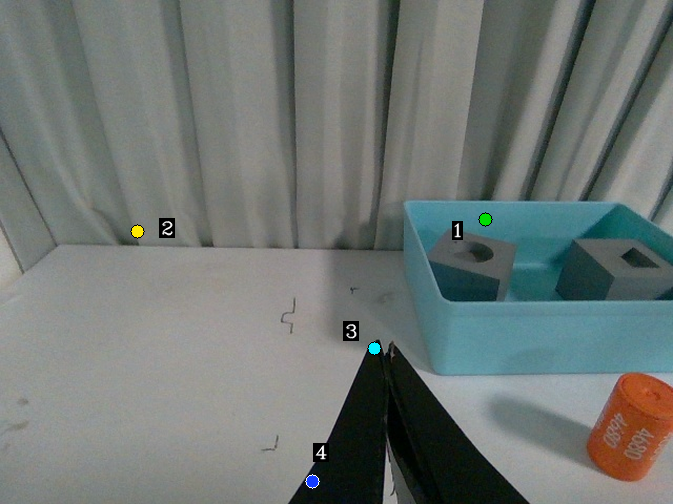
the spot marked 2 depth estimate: 64.5 cm
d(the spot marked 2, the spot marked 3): 63.7 cm
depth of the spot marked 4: 6.1 cm
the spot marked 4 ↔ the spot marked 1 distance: 58.7 cm
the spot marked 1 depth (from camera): 60.0 cm
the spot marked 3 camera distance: 9.5 cm
